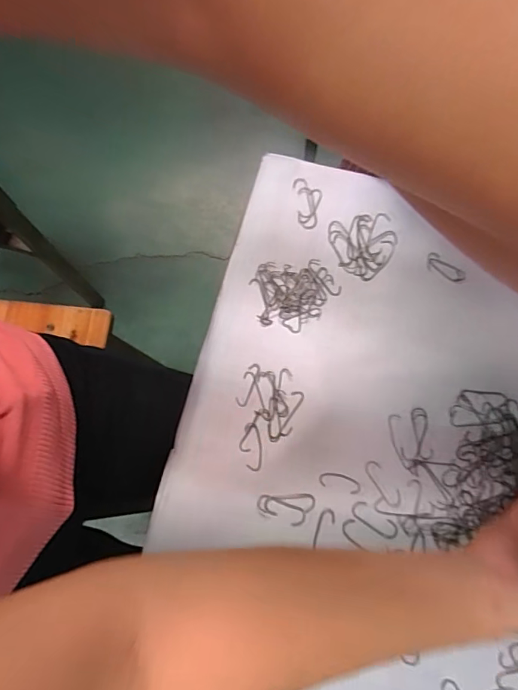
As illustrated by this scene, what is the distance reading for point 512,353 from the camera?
1.396 ft

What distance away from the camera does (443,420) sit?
41.5 cm

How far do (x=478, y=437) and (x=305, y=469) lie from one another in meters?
0.15

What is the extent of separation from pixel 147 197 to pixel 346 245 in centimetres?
106.4

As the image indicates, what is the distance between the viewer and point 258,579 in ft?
0.87

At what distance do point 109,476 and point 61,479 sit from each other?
10.0cm

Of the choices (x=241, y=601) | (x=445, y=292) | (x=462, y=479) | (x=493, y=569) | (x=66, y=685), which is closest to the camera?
(x=66, y=685)

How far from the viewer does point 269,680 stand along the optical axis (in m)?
0.24

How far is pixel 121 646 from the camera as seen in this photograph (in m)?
0.21

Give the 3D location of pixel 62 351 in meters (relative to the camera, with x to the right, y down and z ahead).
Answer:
(-0.219, 0.007, 0.521)

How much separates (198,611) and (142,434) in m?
0.30

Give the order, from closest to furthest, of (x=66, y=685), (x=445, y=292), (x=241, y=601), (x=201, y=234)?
(x=66, y=685) → (x=241, y=601) → (x=445, y=292) → (x=201, y=234)

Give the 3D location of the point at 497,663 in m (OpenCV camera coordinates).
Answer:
(0.188, 0.251, 0.368)

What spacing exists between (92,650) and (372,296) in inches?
13.82

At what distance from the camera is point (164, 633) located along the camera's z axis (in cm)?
22.9

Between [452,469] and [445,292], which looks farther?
[445,292]

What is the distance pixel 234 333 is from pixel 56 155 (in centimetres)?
114.9

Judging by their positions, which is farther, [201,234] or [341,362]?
[201,234]

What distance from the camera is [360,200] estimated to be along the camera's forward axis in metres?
0.47

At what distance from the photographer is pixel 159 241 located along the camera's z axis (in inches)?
52.24

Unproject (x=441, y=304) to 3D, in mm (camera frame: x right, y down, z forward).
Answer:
(173, -38, 443)

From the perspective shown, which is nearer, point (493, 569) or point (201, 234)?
point (493, 569)

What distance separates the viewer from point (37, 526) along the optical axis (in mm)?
365
